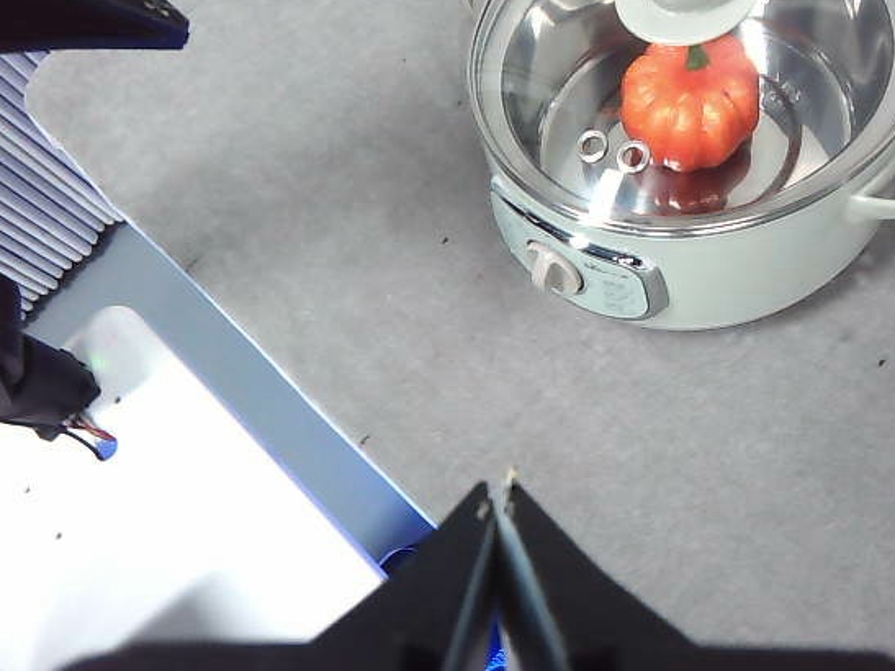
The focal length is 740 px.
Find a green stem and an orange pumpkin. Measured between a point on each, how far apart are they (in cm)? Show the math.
Green stem: at (701, 61), depth ≈ 41.0 cm
Orange pumpkin: at (689, 97), depth ≈ 40.8 cm
Offset across the image ≈ 2.1 cm
Depth offset = 41.0 - 40.8 = 0.2 cm
Straight-line distance = √(offset across the image² + depth offset²) = √(2.1² + 0.2²) = 2.1 cm
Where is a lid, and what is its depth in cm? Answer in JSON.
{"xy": [841, 41], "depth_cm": 43.4}
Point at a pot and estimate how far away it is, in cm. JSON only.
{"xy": [650, 246], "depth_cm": 36.7}
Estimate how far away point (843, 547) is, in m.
0.41
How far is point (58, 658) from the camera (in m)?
0.50
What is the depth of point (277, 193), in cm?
59.9
